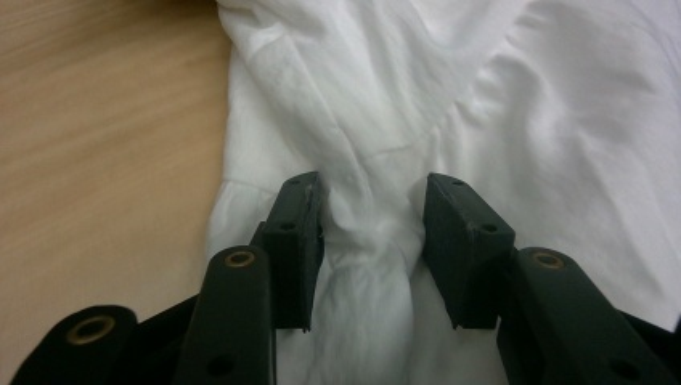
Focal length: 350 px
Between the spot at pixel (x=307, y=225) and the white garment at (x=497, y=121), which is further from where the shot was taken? The white garment at (x=497, y=121), I'd say.
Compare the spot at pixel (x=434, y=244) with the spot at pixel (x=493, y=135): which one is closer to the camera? The spot at pixel (x=434, y=244) is nearer the lens.
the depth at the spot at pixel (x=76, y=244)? Roughly 4.1 inches.
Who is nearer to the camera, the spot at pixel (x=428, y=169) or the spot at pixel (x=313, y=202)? The spot at pixel (x=313, y=202), by the look of it.
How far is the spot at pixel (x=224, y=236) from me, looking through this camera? 3.8 inches, roughly.
